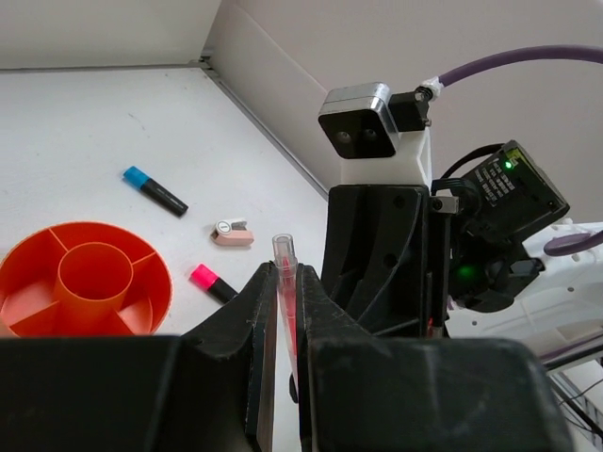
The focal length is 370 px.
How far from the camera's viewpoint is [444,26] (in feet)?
2.089

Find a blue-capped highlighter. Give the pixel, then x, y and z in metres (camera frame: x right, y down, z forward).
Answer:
[153, 188], at (-0.229, -0.064, 0.557)

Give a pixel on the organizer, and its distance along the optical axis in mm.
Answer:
[28,321], 310 mm

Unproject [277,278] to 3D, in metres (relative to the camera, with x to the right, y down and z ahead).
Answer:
(-0.009, 0.016, 0.129)

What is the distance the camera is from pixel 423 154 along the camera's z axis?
21.9cm

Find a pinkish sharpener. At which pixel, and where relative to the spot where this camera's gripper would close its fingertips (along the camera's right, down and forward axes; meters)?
(231, 233), offset (-0.108, -0.013, 0.425)

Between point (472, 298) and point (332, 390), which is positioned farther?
point (472, 298)

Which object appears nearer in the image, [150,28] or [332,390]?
[332,390]

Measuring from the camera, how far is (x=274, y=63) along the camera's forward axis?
0.836 m

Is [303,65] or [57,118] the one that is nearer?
[57,118]

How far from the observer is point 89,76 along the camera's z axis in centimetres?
65.1

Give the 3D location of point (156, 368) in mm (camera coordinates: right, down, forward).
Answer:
(-13, 12, 32)

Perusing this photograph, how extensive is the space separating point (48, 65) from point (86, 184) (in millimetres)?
272

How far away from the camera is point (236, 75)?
903mm

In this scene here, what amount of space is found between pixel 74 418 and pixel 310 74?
850 mm

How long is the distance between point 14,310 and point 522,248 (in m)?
0.475

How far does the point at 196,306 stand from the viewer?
0.497 meters

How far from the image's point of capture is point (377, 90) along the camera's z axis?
0.675ft

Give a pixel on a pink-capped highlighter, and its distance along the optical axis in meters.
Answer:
[212, 283], 0.515 meters

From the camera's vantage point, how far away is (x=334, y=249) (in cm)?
21.7

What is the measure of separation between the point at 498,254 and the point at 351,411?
0.302 metres
